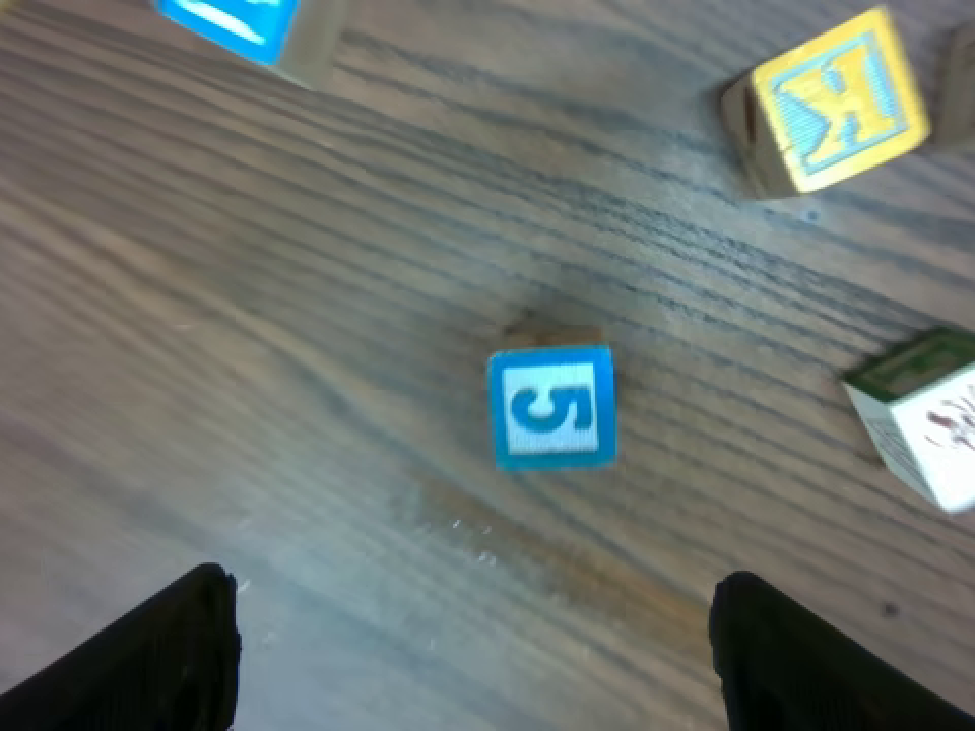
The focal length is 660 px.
sideways offset the bright blue printed cube seen at (551,382) vs gripper
Tell me briefly.
About 0.6 inches right.
the move, not forward, that aims the claw at the yellow cube seen at (823,114)? Answer in a sentence.
Move 2.8 inches right and 2.4 inches up to align with the yellow cube seen at (823,114).
Would a move to the left bring the gripper in line with the white cube seen at (949,405)? Reply YES or NO.
NO
how far forward along the tool axis is the bright blue printed cube seen at (551,382) relative to the finger tips
Tell me briefly.
2.9 inches.
How far ahead, along the approach direction, is the yellow cube seen at (823,114) from the gripper fingers? Tell me briefly.
3.2 inches ahead.
What's the remaining forward stroke to the white cube seen at (949,405)? Tell me briefly.
About 2.5 inches, forward only.
